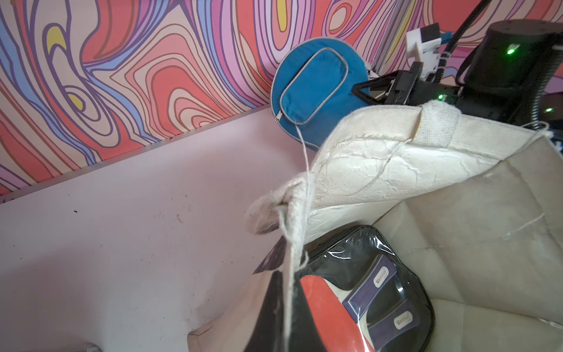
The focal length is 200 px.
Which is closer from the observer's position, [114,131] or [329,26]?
[114,131]

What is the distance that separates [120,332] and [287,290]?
1.271 ft

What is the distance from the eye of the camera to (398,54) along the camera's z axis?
0.762 metres

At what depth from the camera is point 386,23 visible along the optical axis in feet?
2.345

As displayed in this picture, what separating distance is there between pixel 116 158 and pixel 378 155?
59.2 cm

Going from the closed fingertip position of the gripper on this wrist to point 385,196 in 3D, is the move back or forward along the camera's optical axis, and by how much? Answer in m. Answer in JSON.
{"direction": "forward", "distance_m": 0.132}

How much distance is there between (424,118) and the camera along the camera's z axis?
149 mm

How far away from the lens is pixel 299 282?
0.084m

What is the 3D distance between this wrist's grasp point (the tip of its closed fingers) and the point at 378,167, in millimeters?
138

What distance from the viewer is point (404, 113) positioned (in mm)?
157

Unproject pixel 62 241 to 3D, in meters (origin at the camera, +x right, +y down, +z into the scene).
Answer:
(-0.410, 0.119, 0.366)

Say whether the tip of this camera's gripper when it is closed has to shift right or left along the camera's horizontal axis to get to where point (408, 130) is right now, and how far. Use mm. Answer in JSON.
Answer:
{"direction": "right", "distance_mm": 100}

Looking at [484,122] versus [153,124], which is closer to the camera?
[484,122]

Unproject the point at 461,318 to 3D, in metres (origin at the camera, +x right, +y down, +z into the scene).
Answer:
(0.225, 0.171, 0.247)

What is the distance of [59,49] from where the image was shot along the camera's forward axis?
32.7 cm

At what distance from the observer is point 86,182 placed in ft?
1.421

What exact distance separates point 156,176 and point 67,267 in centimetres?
20.4

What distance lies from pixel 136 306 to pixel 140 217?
0.153 metres

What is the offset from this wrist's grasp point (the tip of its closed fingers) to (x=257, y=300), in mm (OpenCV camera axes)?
(-13, 12, 8)

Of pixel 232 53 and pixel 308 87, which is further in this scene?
pixel 232 53

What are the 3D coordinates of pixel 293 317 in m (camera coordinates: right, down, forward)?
(0.004, 0.046, 0.066)

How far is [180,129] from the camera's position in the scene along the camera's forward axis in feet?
1.776

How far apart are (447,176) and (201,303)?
1.274ft

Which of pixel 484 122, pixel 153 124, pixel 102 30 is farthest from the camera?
pixel 153 124

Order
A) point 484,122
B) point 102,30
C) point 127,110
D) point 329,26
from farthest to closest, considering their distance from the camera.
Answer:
point 329,26 > point 127,110 > point 102,30 > point 484,122

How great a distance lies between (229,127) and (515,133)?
533mm

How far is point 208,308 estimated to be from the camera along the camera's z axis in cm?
32.9
